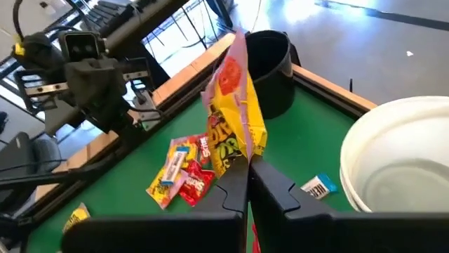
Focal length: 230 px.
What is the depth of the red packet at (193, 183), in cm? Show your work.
Actual size ≈ 6.4 cm
Endpoints: (186, 201), (201, 169)
Size in the image = √((201 − 186)² + (201 − 169)²) = 35 px
Distance = focal length × actual size / size in the image = 230 × 6.4 / 35 = 42.1 cm
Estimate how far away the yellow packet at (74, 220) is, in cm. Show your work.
Actual size ≈ 7.1 cm
Endpoints: (63, 232), (86, 208)
Size in the image = √((86 − 63)² + (232 − 208)²) = 33 px
Distance = focal length × actual size / size in the image = 230 × 7.1 / 33 = 49.5 cm
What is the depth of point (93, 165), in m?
0.569
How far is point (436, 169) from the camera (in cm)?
28.3
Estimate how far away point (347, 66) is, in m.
1.569
